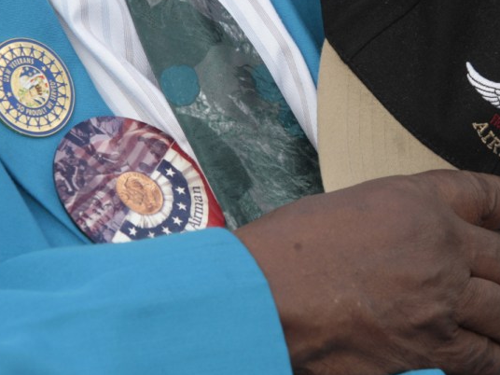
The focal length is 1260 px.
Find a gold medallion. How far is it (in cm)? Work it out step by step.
Position in the image: (29, 87)
Edges: (0, 44), (57, 131)
Apparent span = √((57 - 0)² + (131 - 44)²) = 104 px
Physical span ≈ 4.4 cm
Distance from the camera = focal length · physical span / apparent span = 1260 · 4.4 / 104 = 53.3 cm
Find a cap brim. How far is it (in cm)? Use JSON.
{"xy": [370, 138], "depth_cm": 57.4}
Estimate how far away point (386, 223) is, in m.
0.491
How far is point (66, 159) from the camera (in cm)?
53.4
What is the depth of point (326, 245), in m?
0.480
